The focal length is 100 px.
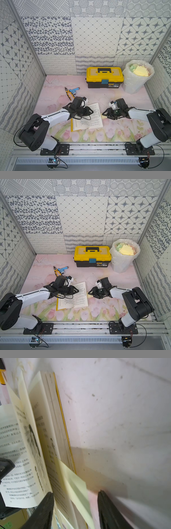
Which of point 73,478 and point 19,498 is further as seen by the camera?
point 19,498

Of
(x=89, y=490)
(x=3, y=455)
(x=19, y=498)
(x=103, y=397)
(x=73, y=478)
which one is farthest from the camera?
(x=19, y=498)

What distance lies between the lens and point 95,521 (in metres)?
0.128

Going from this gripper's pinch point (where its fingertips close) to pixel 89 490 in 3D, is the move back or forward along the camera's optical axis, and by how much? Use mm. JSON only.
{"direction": "forward", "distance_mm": 22}

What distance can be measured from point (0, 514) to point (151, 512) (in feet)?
1.531

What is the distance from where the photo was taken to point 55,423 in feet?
0.338

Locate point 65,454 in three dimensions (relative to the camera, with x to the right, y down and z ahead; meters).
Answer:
(-0.025, 0.013, 0.115)

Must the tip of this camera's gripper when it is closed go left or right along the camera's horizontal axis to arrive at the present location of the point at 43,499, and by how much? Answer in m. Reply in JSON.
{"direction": "left", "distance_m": 0.025}

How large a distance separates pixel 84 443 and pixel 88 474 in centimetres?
3.5

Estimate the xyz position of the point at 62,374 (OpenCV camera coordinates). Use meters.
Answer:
(-0.022, -0.062, 0.089)

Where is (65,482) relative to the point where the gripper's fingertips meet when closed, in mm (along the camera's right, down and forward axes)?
(-16, -2, 26)

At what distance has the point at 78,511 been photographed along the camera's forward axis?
0.136m

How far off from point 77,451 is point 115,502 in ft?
0.192

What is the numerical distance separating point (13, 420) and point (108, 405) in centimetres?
18.9

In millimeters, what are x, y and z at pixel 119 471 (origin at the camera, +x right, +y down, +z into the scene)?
(26, 21, 80)

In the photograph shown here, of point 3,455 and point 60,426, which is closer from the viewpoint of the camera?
point 60,426

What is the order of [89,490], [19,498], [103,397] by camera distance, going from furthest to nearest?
[19,498] → [89,490] → [103,397]

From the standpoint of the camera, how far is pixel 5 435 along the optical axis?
17.5cm

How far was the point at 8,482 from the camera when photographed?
0.643 feet

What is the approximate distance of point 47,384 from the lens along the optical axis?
0.307 ft

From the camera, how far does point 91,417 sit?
0.082m

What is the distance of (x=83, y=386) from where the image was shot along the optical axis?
0.078 metres

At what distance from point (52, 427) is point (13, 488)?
0.194 metres

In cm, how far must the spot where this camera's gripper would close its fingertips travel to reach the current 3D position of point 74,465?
3.6

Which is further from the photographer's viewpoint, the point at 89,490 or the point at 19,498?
the point at 19,498

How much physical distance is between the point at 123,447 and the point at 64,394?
73 mm

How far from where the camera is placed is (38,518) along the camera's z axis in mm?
60
